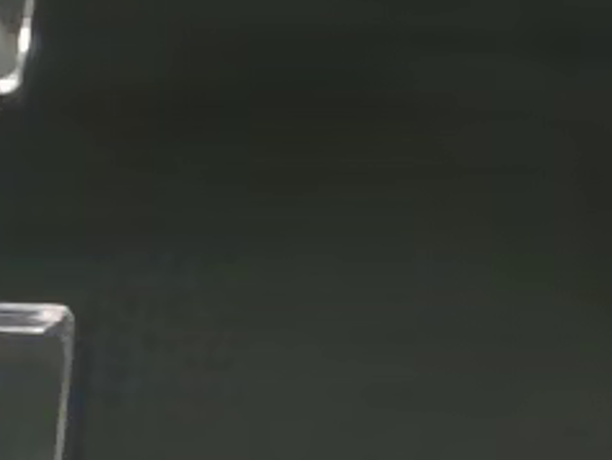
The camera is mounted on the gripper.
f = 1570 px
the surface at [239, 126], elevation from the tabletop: 0 mm
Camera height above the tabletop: 416 mm
